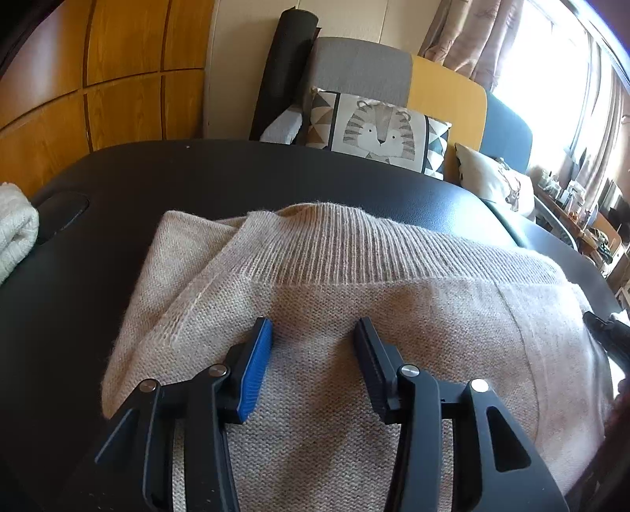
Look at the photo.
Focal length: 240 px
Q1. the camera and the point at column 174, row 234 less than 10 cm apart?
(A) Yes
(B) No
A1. B

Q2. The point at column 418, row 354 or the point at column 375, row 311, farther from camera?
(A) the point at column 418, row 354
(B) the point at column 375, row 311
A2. B

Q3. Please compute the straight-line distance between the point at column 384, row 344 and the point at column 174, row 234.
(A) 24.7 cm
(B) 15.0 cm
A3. B

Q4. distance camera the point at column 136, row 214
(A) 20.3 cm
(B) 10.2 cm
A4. A

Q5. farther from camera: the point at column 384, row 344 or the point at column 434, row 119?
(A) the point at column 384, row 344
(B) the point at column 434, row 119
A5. B

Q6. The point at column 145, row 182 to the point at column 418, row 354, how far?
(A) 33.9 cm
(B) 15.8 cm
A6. A

